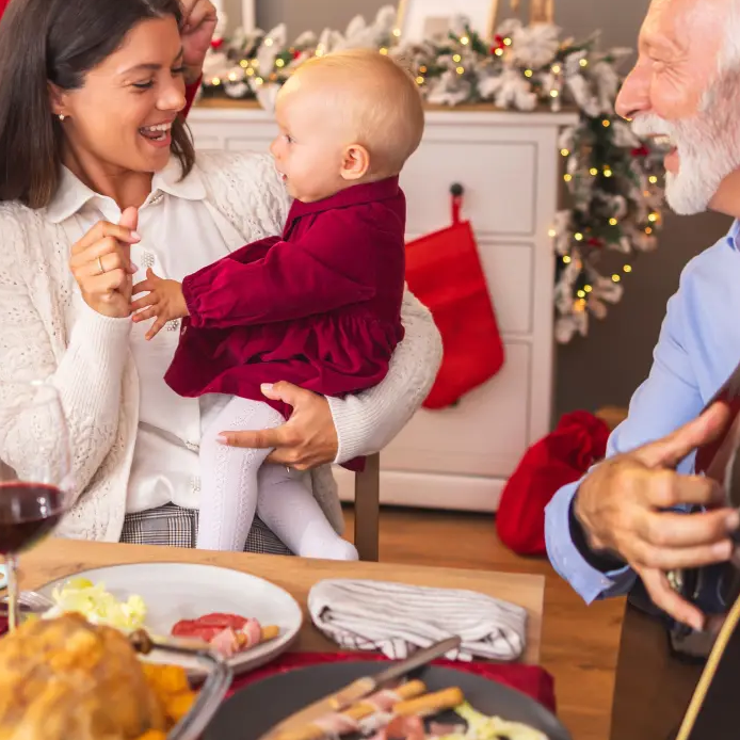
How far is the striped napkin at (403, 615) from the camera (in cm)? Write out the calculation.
Edges: (308, 611), (525, 633)
Physical size ~ 19.6 cm
Size in the image = sqrt((525 - 308)**2 + (633 - 611)**2) = 218 px
Focal length ~ 1410 px
Depth = focal length * physical size / size in the image = 1410 * 19.6 / 218 = 126.8 cm
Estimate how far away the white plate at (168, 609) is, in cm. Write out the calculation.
Edges: (39, 591), (302, 624)
Physical size ~ 25.3 cm
Size in the image = sqrt((302 - 39)**2 + (624 - 591)**2) = 265 px
Depth = focal length * physical size / size in the image = 1410 * 25.3 / 265 = 134.6 cm
